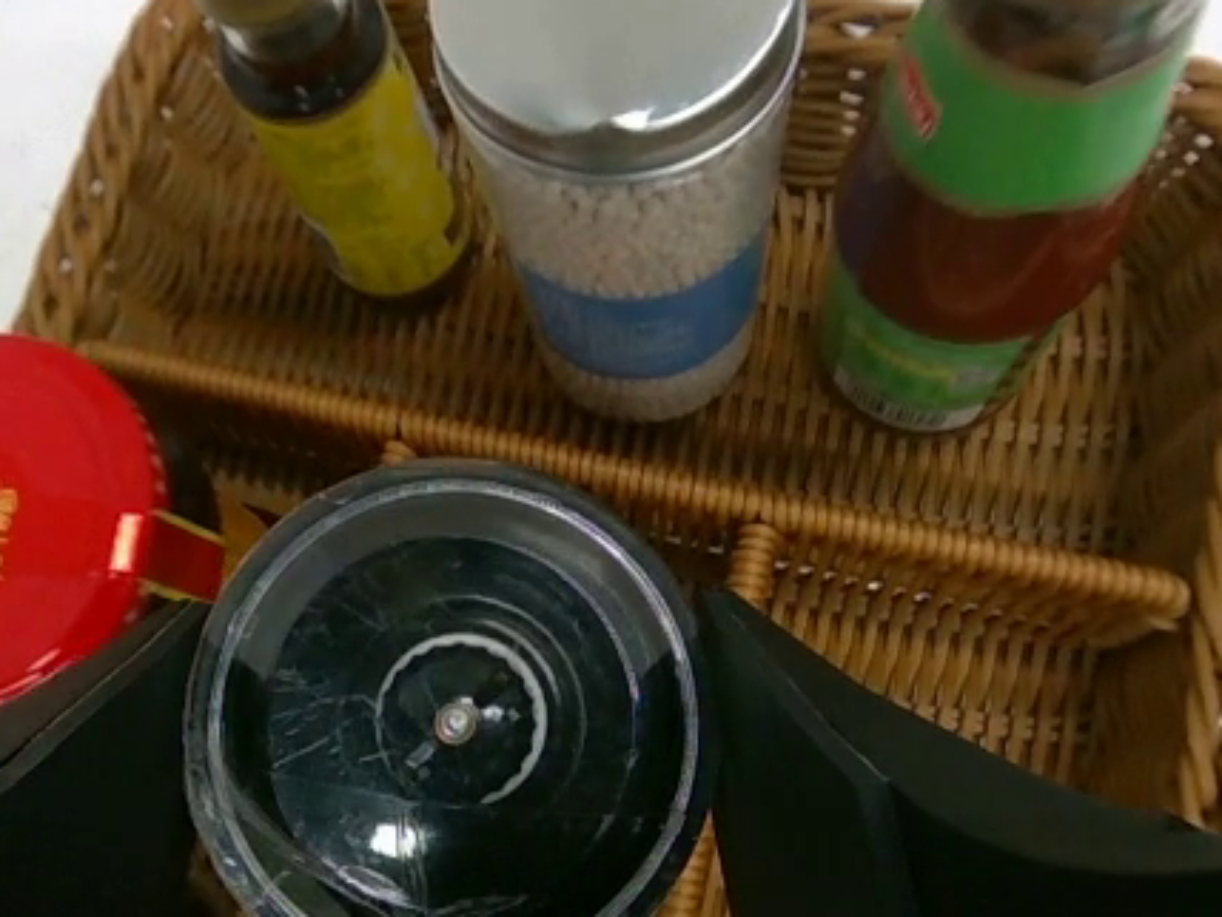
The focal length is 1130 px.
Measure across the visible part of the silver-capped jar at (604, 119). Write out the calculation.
Actual size ≈ 5.3 cm
Edge pixels: (454, 119), (784, 119)
Size in pixels = 784 - 454 = 330 px
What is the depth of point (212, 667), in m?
0.133
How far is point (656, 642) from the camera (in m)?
0.131
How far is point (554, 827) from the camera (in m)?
0.125
